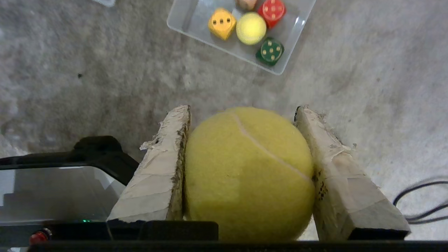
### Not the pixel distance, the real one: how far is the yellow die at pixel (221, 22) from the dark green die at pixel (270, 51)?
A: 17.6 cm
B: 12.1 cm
B

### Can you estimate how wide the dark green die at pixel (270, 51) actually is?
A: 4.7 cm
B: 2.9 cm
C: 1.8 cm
A

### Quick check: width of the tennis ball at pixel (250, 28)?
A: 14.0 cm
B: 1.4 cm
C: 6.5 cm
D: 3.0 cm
C

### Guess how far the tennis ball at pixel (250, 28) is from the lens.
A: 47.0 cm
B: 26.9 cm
A

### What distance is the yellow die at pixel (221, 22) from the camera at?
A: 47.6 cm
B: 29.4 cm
A

